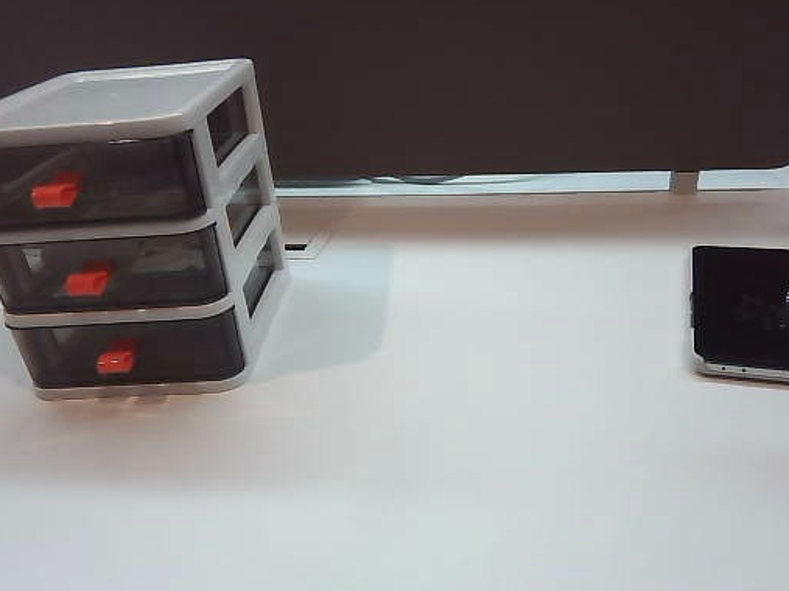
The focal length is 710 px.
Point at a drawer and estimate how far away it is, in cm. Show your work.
Position in the image: (156, 269)
Edges: (101, 240), (107, 308)
Size in pixels = √((107 - 101)² + (308 - 240)²) = 68 px
Actual size ≈ 3.8 cm
Depth = focal length · actual size / size in pixels = 710 · 3.8 / 68 = 39.7 cm
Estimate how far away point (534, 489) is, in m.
0.323
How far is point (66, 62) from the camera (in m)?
0.681
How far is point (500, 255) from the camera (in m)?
0.551
